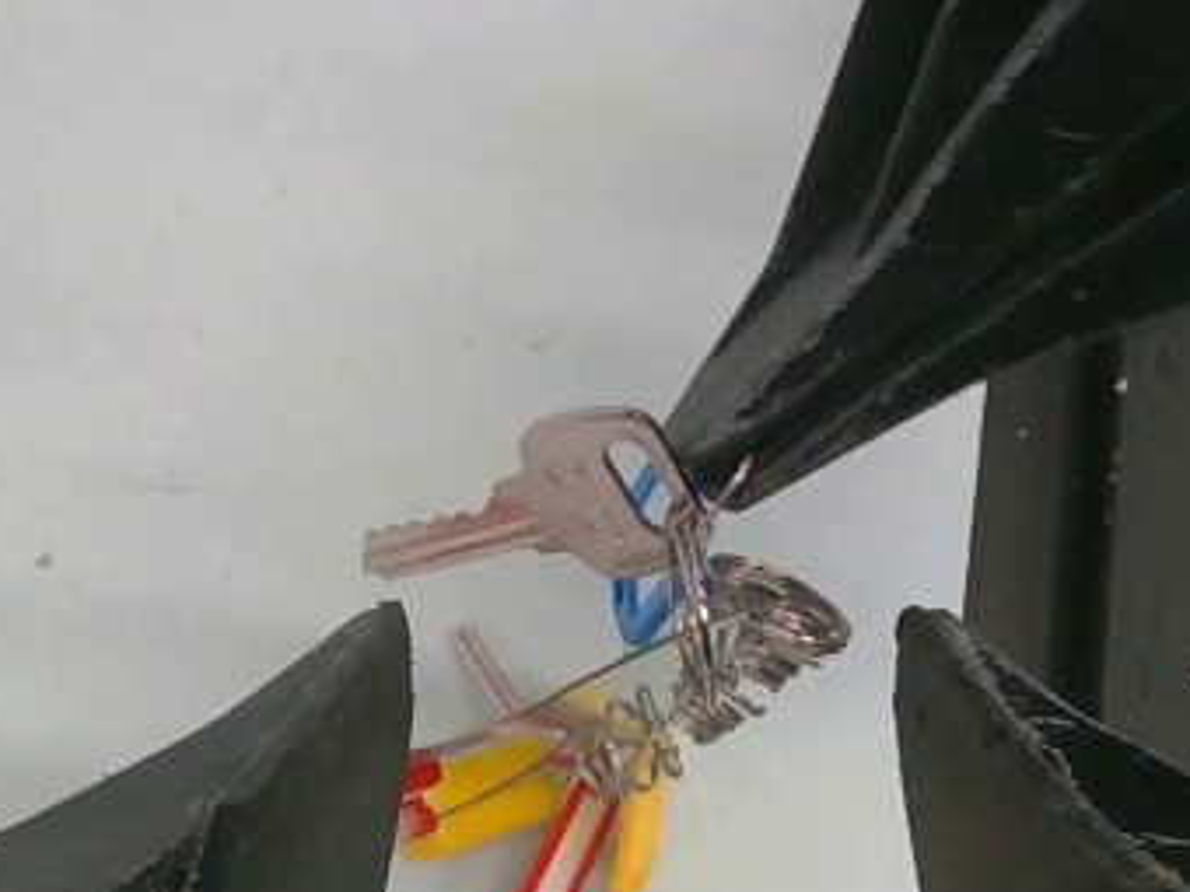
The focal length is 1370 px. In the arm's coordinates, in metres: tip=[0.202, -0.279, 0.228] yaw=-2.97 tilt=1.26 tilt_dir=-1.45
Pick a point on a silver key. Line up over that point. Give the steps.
Silver key: pixel (568, 501)
Going straight down, the gripper lands at: (524, 853)
Error right in the picture ≈ -0.006 m, after correcting for the viewing angle (in raw pixels, the point is right of the landing spot)
Error up in the picture ≈ 0.025 m
Picture right, in the arm's axes = (cos(yaw), sin(yaw)) = (cos(-2.97), sin(-2.97)) = (-0.985, -0.171)
Picture up, in the arm's axes = (-sin(yaw), cos(yaw)) = (0.171, -0.985)
Move = error right * picture right + error up * picture up = -0.006 * (-0.985, -0.171) + 0.025 * (0.171, -0.985) = (0.010, -0.024) m
Target = tip + move = (0.202, -0.279) + (0.010, -0.024) = (0.212, -0.303) m
Length of the move = sqrt(0.010^2 + (-0.024)^2) = 0.026 m
Lined up already (within 0.02 m)? 0.026 >= 0.02, so no
